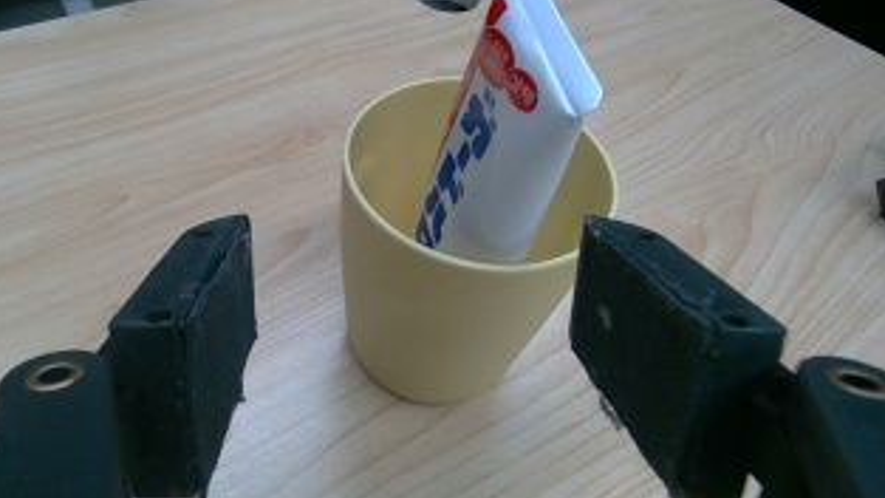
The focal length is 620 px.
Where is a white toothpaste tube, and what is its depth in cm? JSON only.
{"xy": [530, 89], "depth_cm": 13.4}
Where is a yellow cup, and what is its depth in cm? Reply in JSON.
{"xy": [445, 312], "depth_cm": 18.4}
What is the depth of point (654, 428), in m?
0.079
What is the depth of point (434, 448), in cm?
23.4
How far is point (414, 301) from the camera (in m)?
0.186
